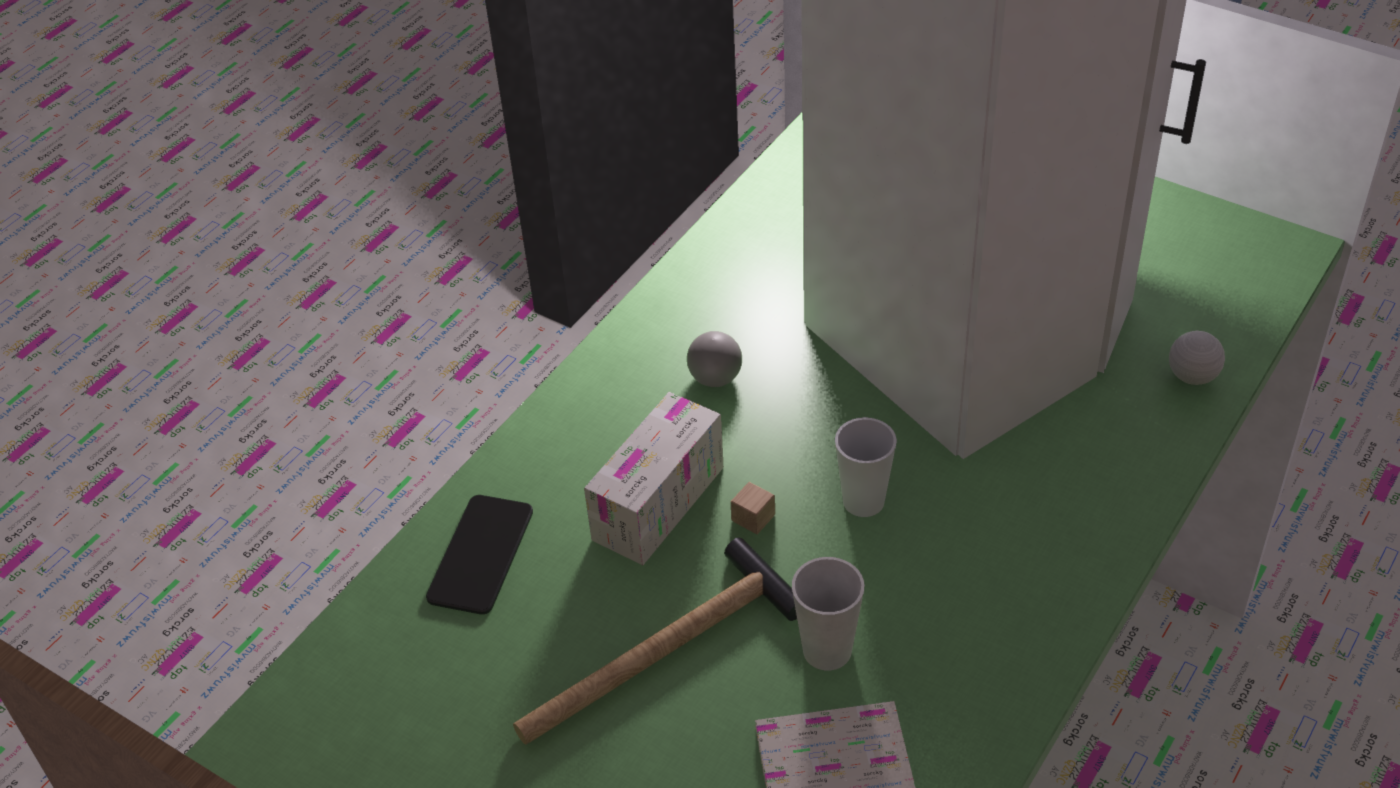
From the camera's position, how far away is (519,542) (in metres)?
1.938

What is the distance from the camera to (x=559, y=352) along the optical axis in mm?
3281

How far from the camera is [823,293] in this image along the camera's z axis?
2085 millimetres

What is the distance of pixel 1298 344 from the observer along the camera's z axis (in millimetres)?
2372

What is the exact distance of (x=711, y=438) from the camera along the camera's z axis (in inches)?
76.57

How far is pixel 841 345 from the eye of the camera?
2.108m

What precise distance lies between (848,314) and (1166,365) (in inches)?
15.20

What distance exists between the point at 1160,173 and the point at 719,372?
0.696m

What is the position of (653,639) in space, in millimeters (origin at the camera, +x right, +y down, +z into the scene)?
(-48, 254, 1814)

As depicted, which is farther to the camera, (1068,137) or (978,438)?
(978,438)

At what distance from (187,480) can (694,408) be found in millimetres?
1469

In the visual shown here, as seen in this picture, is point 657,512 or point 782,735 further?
point 657,512

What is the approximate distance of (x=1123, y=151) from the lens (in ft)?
5.978

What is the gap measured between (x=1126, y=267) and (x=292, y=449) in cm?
168.5

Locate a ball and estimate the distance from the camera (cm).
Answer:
(714, 359), 204.8 cm

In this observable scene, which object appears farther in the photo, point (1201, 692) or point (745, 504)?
point (1201, 692)

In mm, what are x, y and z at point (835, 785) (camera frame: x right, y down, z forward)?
(131, 379, 1697)

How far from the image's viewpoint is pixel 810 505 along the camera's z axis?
6.436 ft
